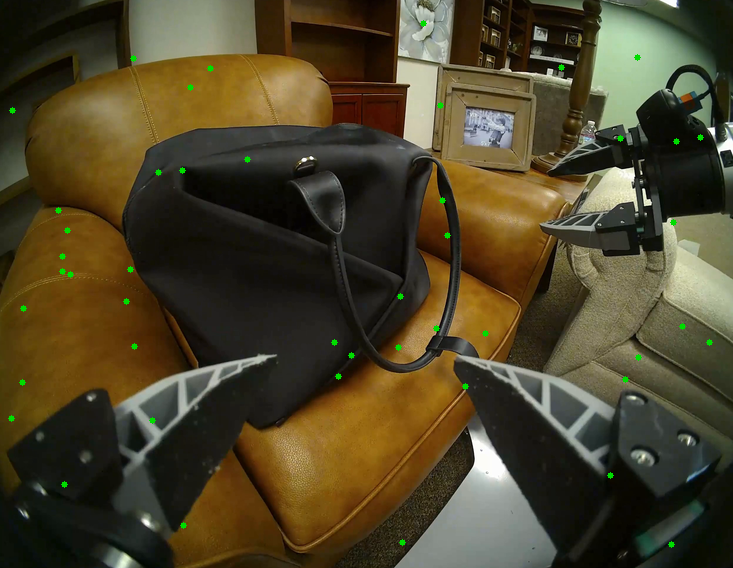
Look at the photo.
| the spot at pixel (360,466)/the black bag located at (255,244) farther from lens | the spot at pixel (360,466) |
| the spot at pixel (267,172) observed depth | 21.1 centimeters |
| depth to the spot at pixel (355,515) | 27.7 centimeters |
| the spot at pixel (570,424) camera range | 6.2 centimeters |
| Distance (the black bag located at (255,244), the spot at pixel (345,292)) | 8.1 centimeters |
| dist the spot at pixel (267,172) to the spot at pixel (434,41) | 319.2 centimeters |
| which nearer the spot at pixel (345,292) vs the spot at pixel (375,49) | the spot at pixel (345,292) |
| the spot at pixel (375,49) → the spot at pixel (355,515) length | 248.7 centimeters |
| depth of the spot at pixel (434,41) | 239.4 centimeters |
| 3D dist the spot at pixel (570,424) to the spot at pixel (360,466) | 30.3 centimeters |
